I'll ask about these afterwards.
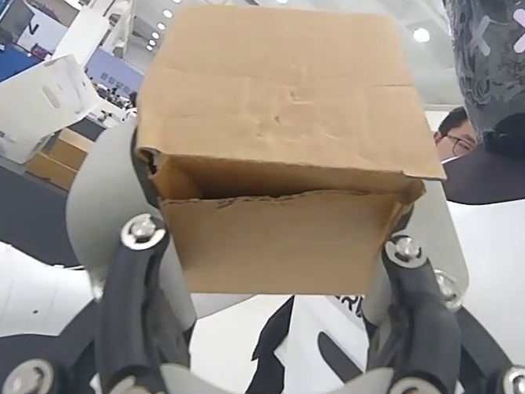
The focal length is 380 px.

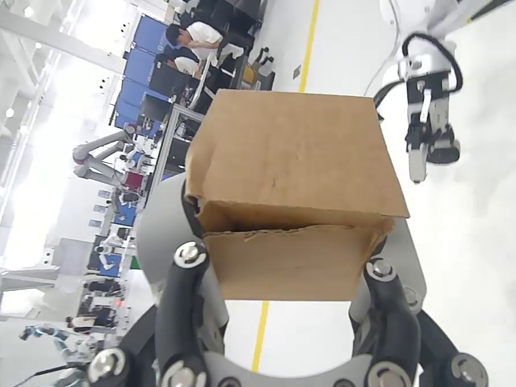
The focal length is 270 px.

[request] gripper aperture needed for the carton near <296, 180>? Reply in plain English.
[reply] Around 8.0 cm across.
